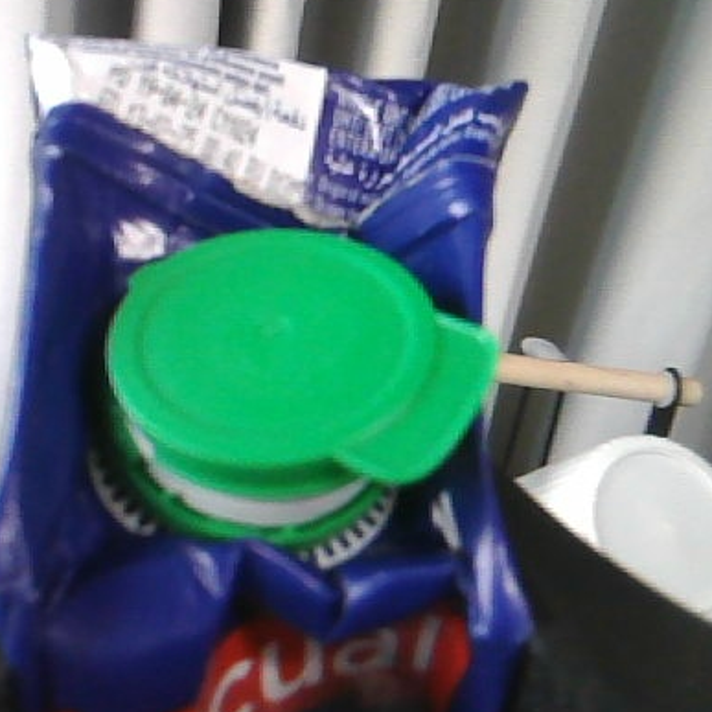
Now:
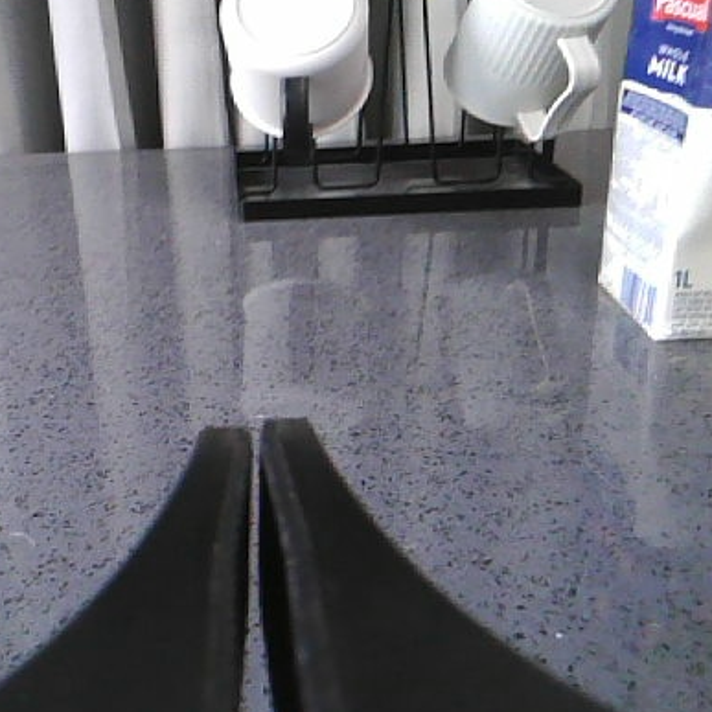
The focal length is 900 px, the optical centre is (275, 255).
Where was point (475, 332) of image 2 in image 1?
out of view
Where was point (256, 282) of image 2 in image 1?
out of view
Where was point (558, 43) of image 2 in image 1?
hidden
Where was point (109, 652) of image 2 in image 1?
on the gripper
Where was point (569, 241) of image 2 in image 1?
out of view
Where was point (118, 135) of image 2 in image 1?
hidden
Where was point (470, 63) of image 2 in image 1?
hidden
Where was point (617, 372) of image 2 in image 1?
out of view
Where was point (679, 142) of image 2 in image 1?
out of view
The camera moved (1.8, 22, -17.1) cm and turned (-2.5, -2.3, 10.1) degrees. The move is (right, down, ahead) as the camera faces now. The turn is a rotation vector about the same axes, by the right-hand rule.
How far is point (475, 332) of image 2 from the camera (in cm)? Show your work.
Same point in image 1: out of view, so can't triangulate
Depth by eye ≈ 42.6 cm
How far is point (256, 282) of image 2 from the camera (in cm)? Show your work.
Same point in image 1: out of view, so can't triangulate
Depth by eye ≈ 49.4 cm
